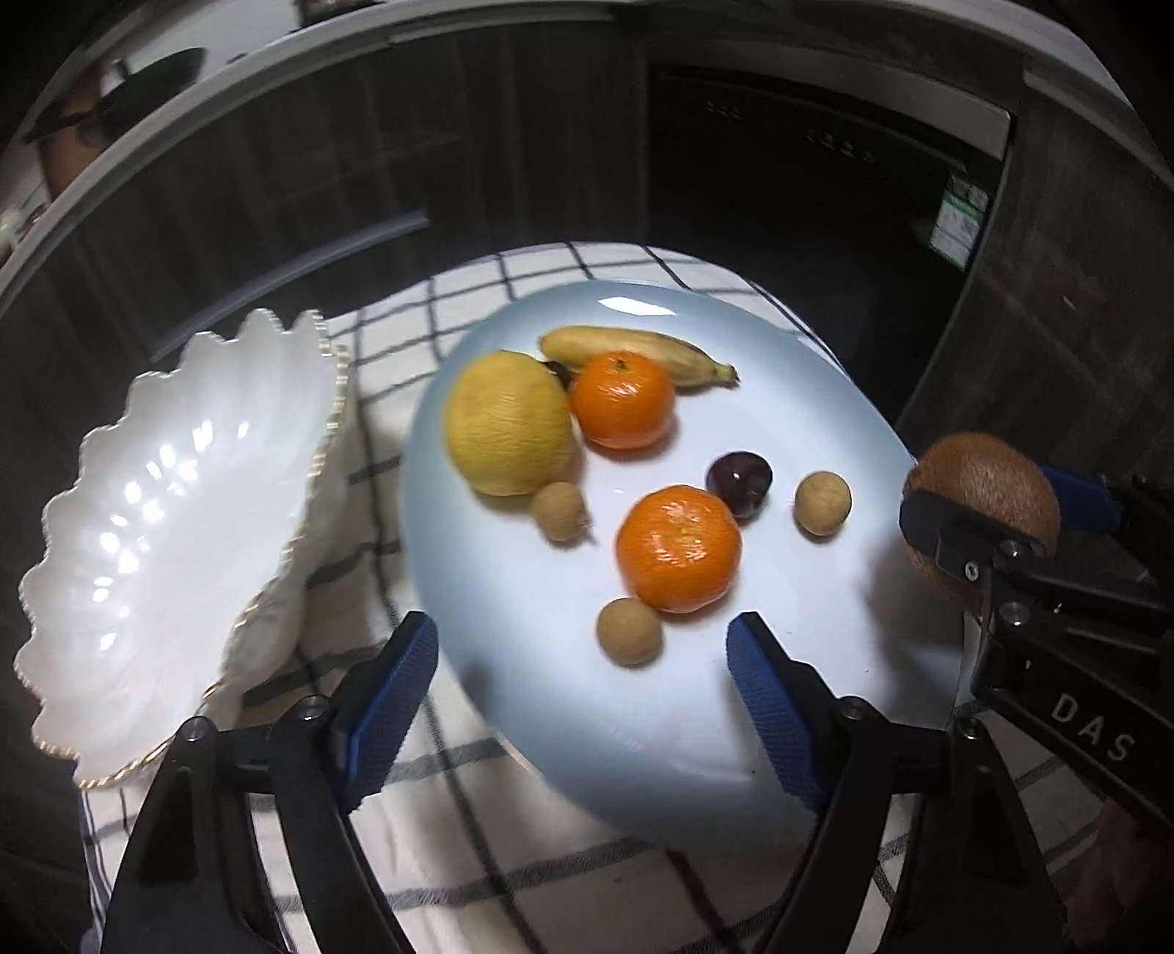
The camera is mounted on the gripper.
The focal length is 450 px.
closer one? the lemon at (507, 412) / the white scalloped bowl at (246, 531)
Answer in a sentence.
Comparing the lemon at (507, 412) and the white scalloped bowl at (246, 531), the smaller distance from the camera belongs to the lemon.
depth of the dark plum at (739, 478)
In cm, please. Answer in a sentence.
The camera sees the dark plum at (739, 478) at a depth of 17.4 centimeters.
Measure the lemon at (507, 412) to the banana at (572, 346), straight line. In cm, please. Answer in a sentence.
The direct distance between the lemon at (507, 412) and the banana at (572, 346) works out to 8.2 centimeters.
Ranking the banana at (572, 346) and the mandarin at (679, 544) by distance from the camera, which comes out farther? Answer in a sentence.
From the camera's viewpoint, the farther of the banana at (572, 346) and the mandarin at (679, 544) is the banana.
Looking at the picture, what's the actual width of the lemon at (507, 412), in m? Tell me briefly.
The true width of the lemon at (507, 412) is 0.050 meters.
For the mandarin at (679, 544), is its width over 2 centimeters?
Yes
